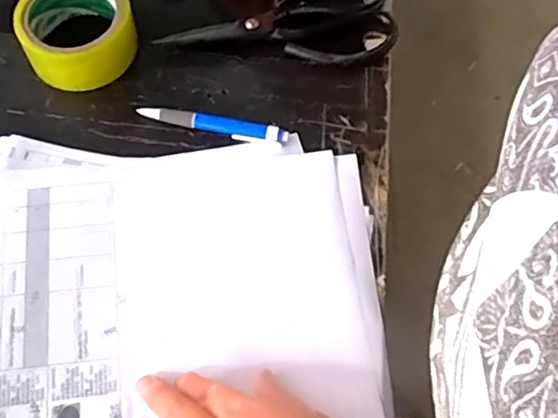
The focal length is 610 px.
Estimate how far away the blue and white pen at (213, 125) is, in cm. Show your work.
Edge pixels: (136, 111), (288, 139)
Real size across the view ≈ 12.7 cm
Size in pixels = sqrt((288 - 136)^2 + (139 - 111)^2) = 155 px
Depth = focal length * real size / size in pixels = 610 * 12.7 / 155 = 50.0 cm
